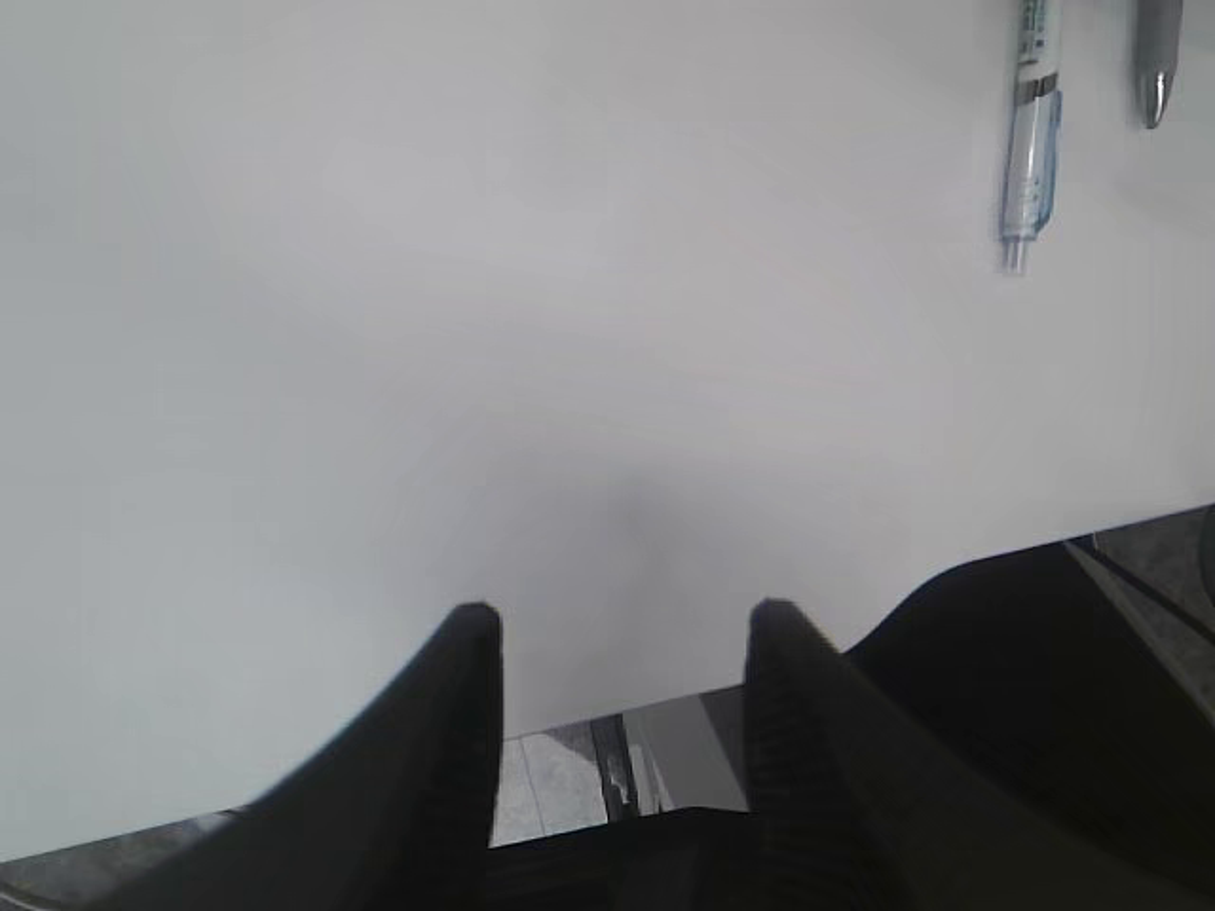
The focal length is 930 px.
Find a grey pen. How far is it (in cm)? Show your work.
Position in the image: (1153, 57)
Opposite edges: (1131, 61), (1178, 65)
Size in the image = √((1178 − 1131)² + (65 − 61)²) = 47 px
Real size ≈ 1.3 cm
Depth = focal length × real size / size in the image = 930 × 1.3 / 47 = 25.7 cm
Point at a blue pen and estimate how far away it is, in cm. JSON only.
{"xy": [1029, 143], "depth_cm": 27.2}
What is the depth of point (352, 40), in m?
0.26
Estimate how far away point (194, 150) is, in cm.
26.1
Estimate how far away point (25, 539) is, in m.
0.28
